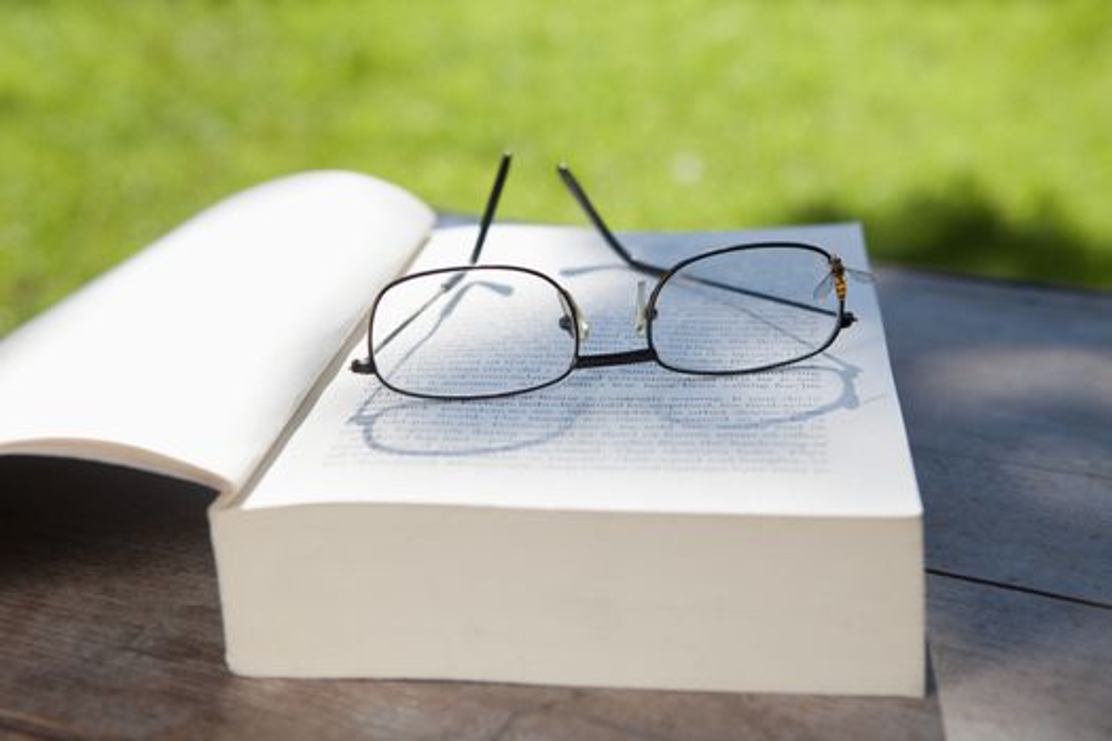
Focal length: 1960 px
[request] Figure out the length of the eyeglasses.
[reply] 13.6 centimeters
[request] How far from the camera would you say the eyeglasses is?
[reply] 52.9 centimeters
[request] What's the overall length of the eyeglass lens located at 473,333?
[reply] 5.4 centimeters
